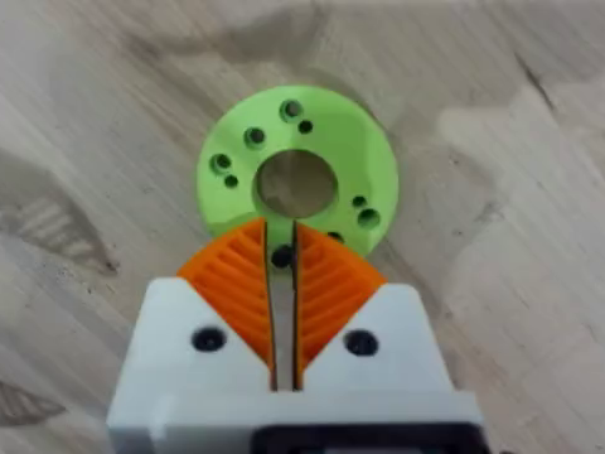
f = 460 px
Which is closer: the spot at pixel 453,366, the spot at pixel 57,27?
The spot at pixel 57,27 is nearer the lens.
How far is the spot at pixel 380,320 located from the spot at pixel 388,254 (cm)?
roughly 9.6 centimeters
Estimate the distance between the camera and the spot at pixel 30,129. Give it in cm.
About 21.6 centimeters from the camera.
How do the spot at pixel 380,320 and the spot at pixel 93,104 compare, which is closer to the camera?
Should be the spot at pixel 380,320.
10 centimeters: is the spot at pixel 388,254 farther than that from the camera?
yep
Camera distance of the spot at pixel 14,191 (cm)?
Close to 22.7 centimeters.
